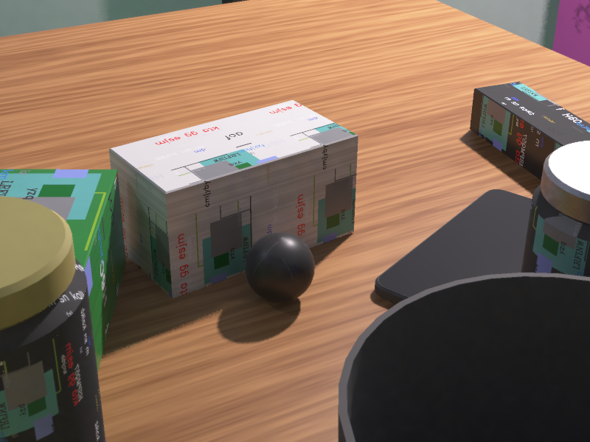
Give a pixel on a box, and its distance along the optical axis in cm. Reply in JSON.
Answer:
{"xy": [233, 191], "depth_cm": 54.1}

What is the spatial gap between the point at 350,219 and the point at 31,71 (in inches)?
15.77

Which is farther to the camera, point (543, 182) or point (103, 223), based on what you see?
point (103, 223)

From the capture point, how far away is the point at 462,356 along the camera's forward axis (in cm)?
41.1

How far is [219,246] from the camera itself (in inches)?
21.74

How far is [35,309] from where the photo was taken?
0.302 m

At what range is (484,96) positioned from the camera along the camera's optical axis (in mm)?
731

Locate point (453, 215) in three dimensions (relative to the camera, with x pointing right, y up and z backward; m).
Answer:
(0.106, 0.004, -0.638)

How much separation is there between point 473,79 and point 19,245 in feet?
2.013

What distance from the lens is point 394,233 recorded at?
61.6 cm

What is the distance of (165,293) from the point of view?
21.79 inches

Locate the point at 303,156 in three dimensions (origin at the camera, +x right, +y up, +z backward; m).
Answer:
(0.005, 0.038, -0.562)

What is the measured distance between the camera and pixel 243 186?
21.42 inches

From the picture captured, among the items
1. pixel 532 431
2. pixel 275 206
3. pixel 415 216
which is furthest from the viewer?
pixel 415 216

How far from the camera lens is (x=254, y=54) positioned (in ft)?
2.984

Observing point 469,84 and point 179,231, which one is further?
point 469,84

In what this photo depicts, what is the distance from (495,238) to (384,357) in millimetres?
239

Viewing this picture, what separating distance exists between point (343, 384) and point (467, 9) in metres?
2.419
